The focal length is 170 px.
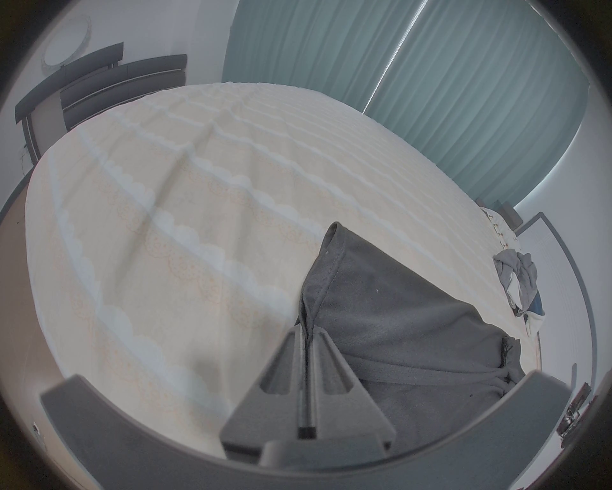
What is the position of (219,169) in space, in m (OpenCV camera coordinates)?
(-0.094, -0.083, 0.158)

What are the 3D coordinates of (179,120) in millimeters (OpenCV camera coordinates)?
(-214, -212, 195)

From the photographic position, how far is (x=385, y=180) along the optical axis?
0.288 metres

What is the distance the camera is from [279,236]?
0.458 feet

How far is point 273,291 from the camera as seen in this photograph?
11.3 cm

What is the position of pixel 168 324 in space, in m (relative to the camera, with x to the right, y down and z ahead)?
(-0.082, 0.048, 0.076)

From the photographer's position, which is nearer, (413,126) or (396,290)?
(396,290)

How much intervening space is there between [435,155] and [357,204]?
4.630 feet

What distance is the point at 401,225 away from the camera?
22.1cm

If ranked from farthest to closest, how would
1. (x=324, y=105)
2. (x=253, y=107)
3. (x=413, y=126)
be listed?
(x=413, y=126), (x=324, y=105), (x=253, y=107)

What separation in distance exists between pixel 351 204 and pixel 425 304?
0.144 m

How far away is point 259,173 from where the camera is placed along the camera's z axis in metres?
0.175

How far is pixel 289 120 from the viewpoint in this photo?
0.304m

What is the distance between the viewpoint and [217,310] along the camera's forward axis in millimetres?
92

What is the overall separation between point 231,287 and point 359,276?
10.0cm

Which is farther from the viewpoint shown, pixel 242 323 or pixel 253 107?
pixel 253 107

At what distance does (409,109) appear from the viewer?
89.1 centimetres

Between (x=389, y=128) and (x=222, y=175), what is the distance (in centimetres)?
146.1

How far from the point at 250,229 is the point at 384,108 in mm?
1497

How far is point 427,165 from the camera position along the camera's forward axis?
629 mm

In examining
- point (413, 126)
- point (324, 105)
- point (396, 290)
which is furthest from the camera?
point (413, 126)

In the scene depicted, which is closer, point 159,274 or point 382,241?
point 159,274

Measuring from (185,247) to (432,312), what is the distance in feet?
0.767
